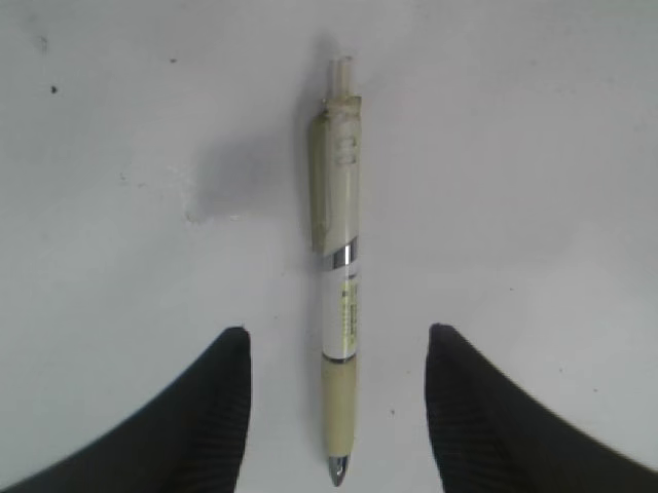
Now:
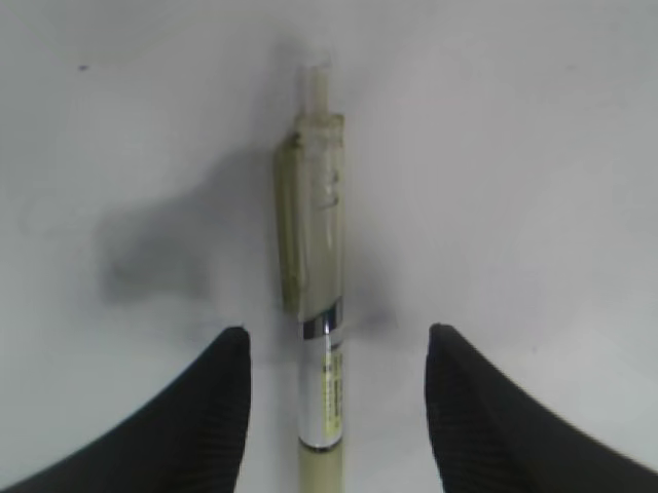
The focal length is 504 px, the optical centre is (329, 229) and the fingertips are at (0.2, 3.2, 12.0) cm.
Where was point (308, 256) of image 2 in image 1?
[332, 203]
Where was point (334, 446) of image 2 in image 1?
[350, 358]
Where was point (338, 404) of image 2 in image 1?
[354, 324]
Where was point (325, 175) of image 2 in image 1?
[346, 140]
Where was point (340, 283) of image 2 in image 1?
[357, 226]
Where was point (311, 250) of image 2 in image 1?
[333, 198]
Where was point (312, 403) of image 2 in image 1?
[332, 322]
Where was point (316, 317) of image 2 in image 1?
[337, 252]
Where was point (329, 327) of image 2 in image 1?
[348, 259]
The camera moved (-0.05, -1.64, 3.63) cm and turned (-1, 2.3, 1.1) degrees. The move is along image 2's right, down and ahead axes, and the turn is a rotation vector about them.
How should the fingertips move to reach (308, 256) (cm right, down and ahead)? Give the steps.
In image 1: (332, 203)
Lens distortion: small
Corrected for the turn = (332, 203) rotated by (1, -2.3, -1.1) degrees = (311, 194)
Shift in y = 194 - 256 = -62 px
Pixels from centre = 194 - 229 = -35 px
Depth = (focal length · move down - pixels from centre · move ahead) / shift = (504 · (-1.64) - (-35) · 3.63) / (-62) = (-826.56 - (-127.05)) / (-62) = -699.51 / (-62) = 11.3 cm
Right of the camera = (x - centre x) · depth / focal length = (308 - 329) · 11.3 / 504 = -0.5 cm
Down from the camera = (y - centre y) · depth / focal length = (256 - 229) · 11.3 / 504 = 0.6 cm
From the fingertips = (right, down, depth) - fingertips = (-0.5, 0.6, 11.3) - (0.2, 3.2, 12.0) = (-0.7, -2.6, -0.7) cm
Is that point where the fingertips would close? no
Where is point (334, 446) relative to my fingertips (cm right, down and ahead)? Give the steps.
In image 1: (350, 358)
Lens distortion: small
Corrected for the turn = (350, 358) rotated by (1, -2.3, -1.1) degrees = (332, 348)
Shift in y = 348 - 446 = -98 px
Pixels from centre = 348 - 229 = 119 px
Depth = (focal length · move down - pixels from centre · move ahead) / shift = (504 · (-1.64) - 119 · 3.63) / (-98) = (-826.56 - 431.97) / (-98) = -1258.53 / (-98) = 12.8 cm
Right of the camera = (x - centre x) · depth / focal length = (334 - 329) · 12.8 / 504 = 0.1 cm
Down from the camera = (y - centre y) · depth / focal length = (446 - 229) · 12.8 / 504 = 5.5 cm
From the fingertips = (right, down, depth) - fingertips = (0.1, 5.5, 12.8) - (0.2, 3.2, 12.0) = (-0.1, 2.3, 0.8) cm
Is that point where the fingertips would close? no
